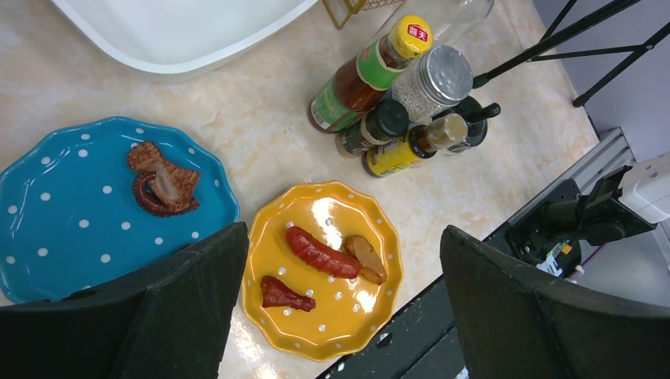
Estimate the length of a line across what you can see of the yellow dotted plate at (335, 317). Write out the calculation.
Actual span ≈ 19.2 cm
Opposite edges: (296, 354), (346, 186)
Apparent span = √((346 − 296)² + (354 − 186)²) = 175 px
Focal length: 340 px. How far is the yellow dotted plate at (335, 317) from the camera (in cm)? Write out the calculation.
Depth = focal length × actual span / apparent span = 340 × 19.2 / 175 = 37.3 cm
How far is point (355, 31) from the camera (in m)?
0.473
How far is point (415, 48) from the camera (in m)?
0.262
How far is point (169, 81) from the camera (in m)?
0.356
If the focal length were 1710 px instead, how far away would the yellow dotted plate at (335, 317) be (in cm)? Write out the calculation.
Depth = focal length × actual span / apparent span = 1710 × 19.2 / 175 = 187.6 cm
